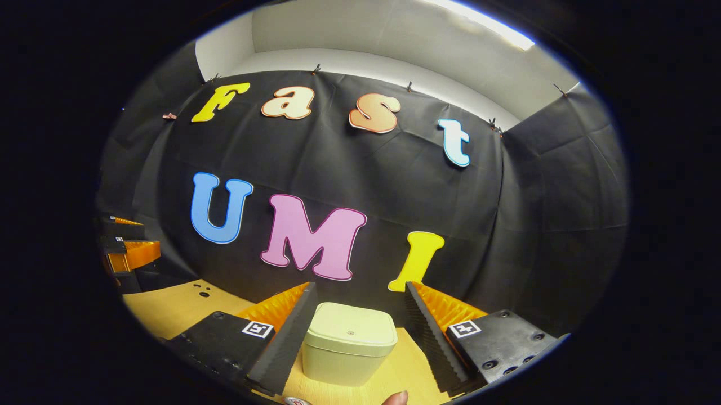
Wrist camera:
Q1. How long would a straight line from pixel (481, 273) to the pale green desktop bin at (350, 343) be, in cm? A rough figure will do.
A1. 68

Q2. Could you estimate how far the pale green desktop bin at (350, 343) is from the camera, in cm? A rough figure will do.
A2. 27

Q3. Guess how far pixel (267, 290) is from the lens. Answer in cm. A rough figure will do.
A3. 60

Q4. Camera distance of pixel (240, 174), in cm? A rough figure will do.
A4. 55

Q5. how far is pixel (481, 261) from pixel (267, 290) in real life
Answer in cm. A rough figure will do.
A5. 94

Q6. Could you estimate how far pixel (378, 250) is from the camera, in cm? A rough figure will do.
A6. 62

